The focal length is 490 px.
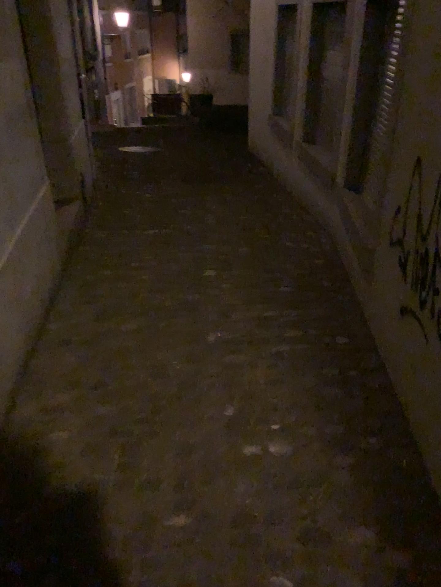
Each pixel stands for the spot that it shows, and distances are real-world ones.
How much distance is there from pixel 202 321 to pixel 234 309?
23 centimetres

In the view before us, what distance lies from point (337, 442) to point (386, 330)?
575 mm

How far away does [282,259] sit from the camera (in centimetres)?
353

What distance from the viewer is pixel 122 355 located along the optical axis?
2.39 m

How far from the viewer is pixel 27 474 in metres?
1.69

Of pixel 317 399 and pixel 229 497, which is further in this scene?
pixel 317 399

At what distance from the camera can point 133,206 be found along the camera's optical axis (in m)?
4.84

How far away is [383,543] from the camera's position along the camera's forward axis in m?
1.44

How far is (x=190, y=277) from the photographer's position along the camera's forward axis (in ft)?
10.7

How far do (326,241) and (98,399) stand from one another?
236 cm

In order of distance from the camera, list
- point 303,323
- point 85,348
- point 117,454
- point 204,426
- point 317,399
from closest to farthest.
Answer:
1. point 117,454
2. point 204,426
3. point 317,399
4. point 85,348
5. point 303,323

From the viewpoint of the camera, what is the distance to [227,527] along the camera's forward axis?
1.51 meters

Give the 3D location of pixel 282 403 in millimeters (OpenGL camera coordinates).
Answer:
(263, -488, -2043)

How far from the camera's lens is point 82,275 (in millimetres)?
3297

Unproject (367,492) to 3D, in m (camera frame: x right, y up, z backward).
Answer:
(0.49, -0.68, -1.60)

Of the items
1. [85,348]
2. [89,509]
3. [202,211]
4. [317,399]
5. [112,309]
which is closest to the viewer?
[89,509]

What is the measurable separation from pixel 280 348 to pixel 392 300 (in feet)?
1.97

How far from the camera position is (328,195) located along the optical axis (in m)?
3.98

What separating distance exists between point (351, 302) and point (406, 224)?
0.80 metres

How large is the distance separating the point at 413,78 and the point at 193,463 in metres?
1.74

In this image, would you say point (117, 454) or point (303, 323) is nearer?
point (117, 454)

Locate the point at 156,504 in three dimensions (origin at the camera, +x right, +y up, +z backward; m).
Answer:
(-0.21, -0.71, -1.59)

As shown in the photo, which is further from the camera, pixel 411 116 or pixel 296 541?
pixel 411 116
